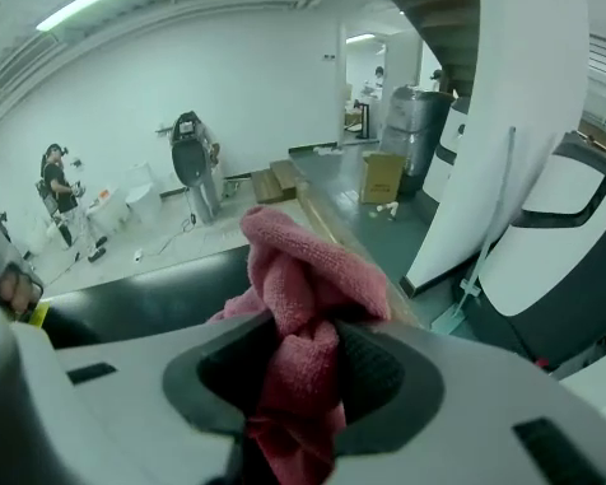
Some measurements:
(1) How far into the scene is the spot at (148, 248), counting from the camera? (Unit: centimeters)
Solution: 203.7
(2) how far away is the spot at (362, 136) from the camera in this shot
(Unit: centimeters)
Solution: 366.9
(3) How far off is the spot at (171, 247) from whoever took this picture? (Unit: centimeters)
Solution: 205.5
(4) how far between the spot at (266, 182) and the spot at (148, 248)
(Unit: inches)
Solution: 74.3
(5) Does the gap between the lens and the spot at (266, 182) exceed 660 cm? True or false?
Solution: False
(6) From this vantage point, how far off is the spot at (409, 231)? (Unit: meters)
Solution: 1.562
